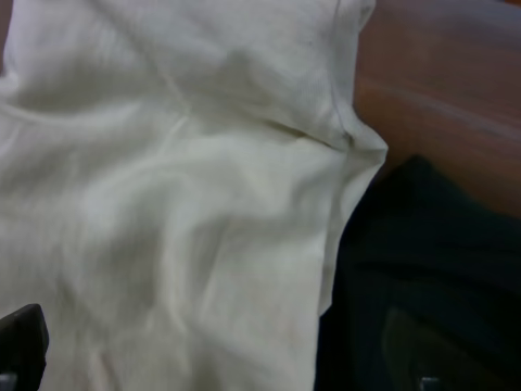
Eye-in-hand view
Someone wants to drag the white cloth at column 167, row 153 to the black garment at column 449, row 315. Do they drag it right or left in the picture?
right
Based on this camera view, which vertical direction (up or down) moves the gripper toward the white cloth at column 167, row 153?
up
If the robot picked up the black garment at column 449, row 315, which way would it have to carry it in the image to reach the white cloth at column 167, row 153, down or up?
up
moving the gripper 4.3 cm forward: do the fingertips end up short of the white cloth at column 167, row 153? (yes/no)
Yes.
